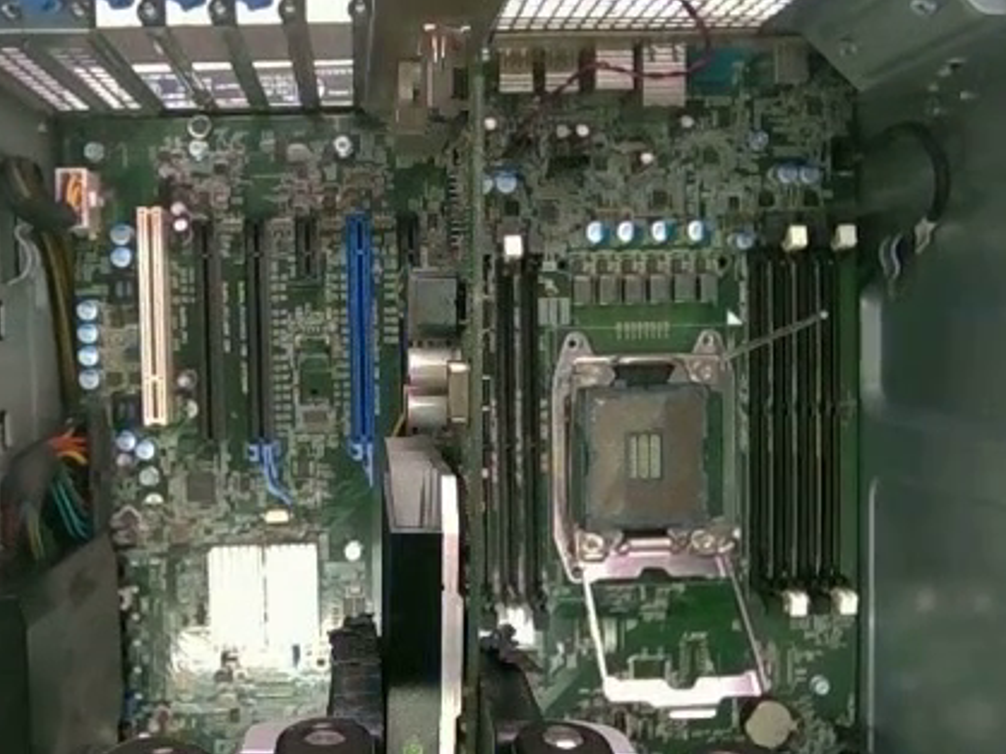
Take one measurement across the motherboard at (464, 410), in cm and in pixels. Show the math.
Real size ~ 30.9 cm
Endpoints: (104, 418), (855, 402)
Apparent size = sqrt((855 - 104)**2 + (418 - 402)**2) = 751 px
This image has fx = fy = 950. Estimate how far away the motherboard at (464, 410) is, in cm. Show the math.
Depth = focal length * real size / apparent size = 950 * 30.9 / 751 = 39.1 cm
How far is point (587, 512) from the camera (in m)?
0.388
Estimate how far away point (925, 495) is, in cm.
34.8
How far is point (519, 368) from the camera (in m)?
0.386
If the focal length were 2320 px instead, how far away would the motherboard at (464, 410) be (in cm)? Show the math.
Depth = focal length * real size / apparent size = 2320 * 30.9 / 751 = 95.5 cm
